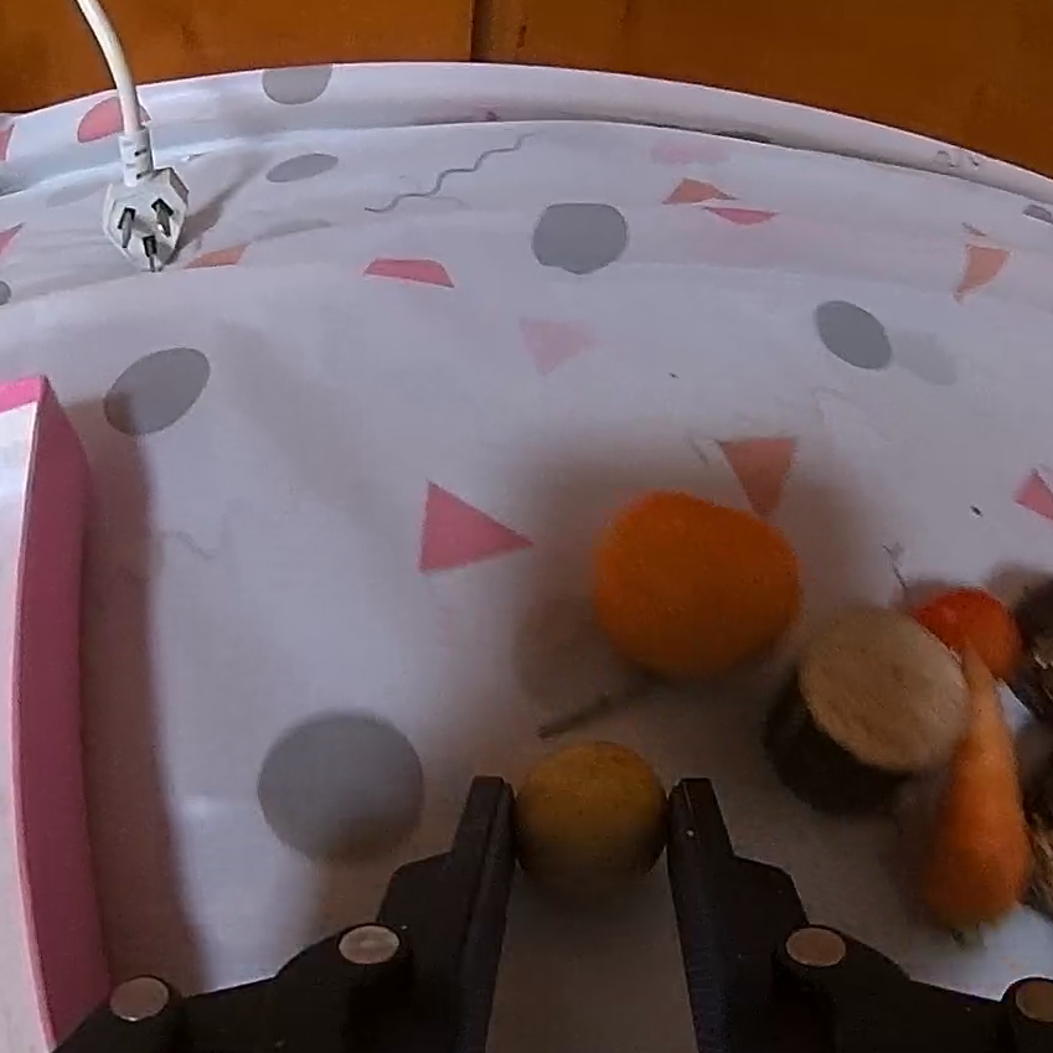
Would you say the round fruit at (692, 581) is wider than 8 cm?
no

